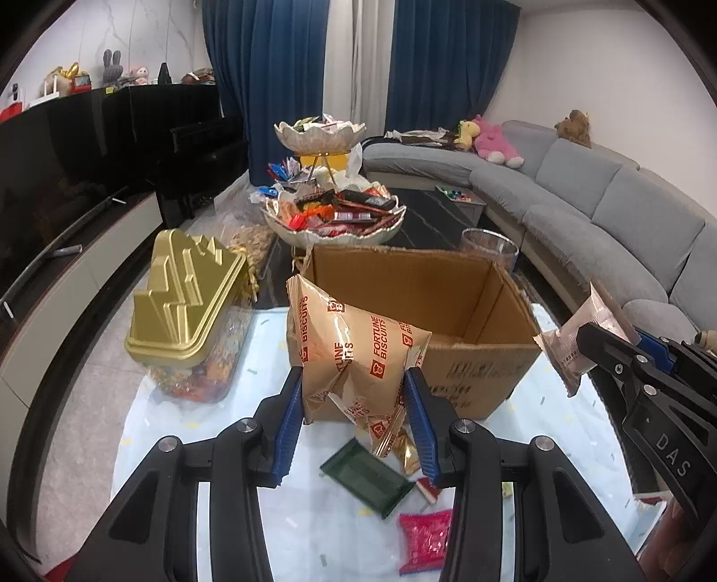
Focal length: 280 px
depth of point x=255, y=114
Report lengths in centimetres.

192.0

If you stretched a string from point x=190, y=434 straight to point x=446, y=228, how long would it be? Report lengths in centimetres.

77.1

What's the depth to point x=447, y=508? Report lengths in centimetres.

22.3

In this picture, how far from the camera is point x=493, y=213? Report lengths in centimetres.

146.3

